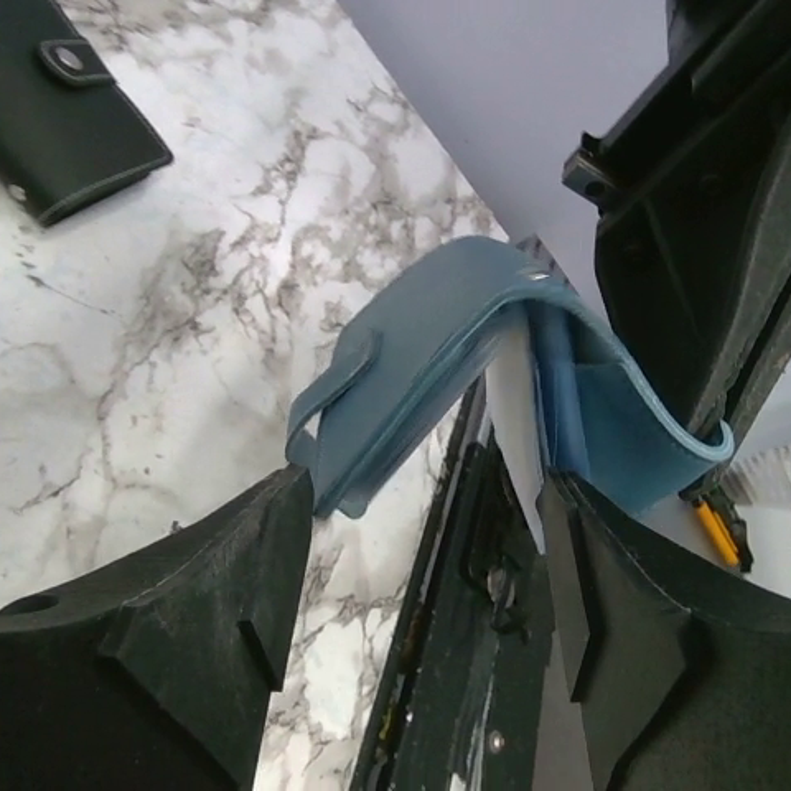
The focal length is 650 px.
In camera coordinates, the black wallet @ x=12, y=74 has a depth of 26.2 cm.
To reach the black wallet, the hand has to go left.
